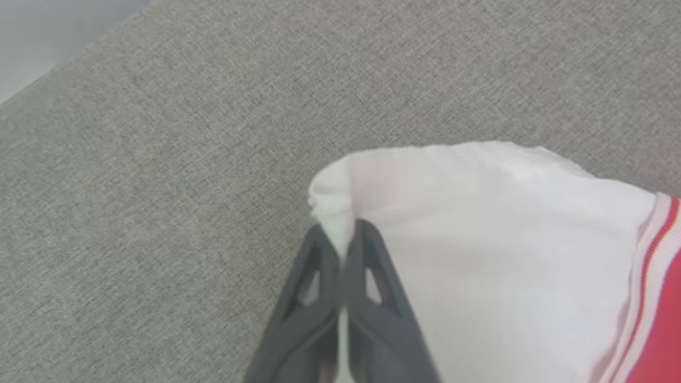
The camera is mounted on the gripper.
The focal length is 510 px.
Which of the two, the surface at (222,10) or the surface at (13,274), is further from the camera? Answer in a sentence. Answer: The surface at (222,10) is the farther one.
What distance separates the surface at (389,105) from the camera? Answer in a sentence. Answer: Its depth is about 22.6 cm.
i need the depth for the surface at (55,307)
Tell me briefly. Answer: 20.9 cm from the camera.
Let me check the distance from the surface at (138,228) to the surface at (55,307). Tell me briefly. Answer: approx 4.4 cm
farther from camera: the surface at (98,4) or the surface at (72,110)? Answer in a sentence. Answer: The surface at (98,4) lies farther out.
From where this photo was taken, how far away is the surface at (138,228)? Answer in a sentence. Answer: It's 21.7 cm away.
